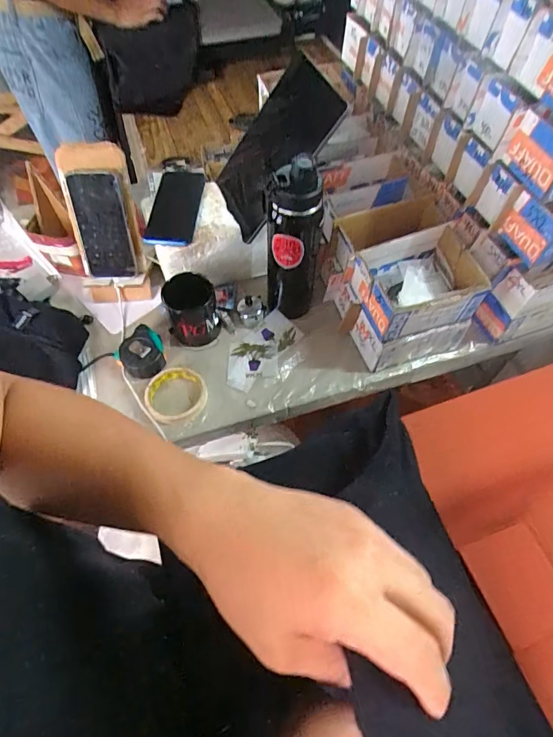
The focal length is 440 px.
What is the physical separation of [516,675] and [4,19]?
1.643 m

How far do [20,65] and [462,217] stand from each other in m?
1.186

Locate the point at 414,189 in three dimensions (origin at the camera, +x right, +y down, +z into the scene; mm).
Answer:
(248, -322, 781)

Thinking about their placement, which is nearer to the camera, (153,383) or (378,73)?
(153,383)

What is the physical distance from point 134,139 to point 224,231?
67.0 cm

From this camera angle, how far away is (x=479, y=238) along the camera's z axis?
0.687 metres

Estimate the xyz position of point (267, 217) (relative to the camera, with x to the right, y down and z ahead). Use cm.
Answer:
(-1.2, -20.9, 60.1)

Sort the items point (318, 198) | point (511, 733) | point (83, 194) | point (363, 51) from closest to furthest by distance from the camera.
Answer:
point (511, 733)
point (318, 198)
point (83, 194)
point (363, 51)

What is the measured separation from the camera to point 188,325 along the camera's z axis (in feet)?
2.322

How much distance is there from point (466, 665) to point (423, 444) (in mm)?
217

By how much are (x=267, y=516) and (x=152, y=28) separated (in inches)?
57.30

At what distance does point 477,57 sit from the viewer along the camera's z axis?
60.0 centimetres

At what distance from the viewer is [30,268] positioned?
2.722ft

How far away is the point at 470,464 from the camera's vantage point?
0.498 metres

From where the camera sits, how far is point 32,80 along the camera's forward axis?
1146mm

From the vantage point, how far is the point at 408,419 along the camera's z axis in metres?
0.533

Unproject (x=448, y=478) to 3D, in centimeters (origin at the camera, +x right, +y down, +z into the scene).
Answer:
(19.0, 12.1, 48.9)

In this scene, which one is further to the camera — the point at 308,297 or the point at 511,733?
the point at 308,297

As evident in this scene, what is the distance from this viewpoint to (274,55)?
1422 mm

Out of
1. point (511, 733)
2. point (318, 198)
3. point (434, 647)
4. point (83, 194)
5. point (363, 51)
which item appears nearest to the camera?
point (434, 647)

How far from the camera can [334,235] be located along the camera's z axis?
0.704m

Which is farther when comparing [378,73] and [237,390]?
[378,73]

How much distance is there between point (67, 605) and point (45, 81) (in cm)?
134.9
